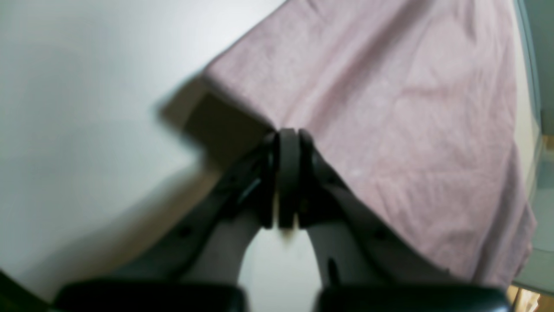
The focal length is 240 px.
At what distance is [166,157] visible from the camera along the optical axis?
112mm

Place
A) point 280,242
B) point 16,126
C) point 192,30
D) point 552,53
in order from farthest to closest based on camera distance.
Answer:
1. point 552,53
2. point 280,242
3. point 192,30
4. point 16,126

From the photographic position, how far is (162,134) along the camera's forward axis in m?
0.11

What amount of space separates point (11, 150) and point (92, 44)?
49 mm

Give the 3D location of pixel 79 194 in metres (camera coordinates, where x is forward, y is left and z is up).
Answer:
(0.095, 0.083, -0.015)

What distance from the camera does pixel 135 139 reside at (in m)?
0.10

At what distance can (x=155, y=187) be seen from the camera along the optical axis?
110mm

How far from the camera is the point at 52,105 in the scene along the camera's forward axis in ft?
0.29

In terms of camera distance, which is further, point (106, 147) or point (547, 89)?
point (547, 89)

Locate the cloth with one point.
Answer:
(389, 108)

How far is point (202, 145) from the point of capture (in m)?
0.12

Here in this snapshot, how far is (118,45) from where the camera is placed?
9.8 cm

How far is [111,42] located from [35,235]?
0.08 meters

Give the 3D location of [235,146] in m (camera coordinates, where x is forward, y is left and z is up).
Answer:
(0.132, 0.026, 0.007)

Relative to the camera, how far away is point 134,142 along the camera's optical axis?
0.10m

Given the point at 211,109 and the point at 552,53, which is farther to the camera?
the point at 552,53

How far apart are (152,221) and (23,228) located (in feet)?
0.14

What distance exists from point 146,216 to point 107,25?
0.273ft
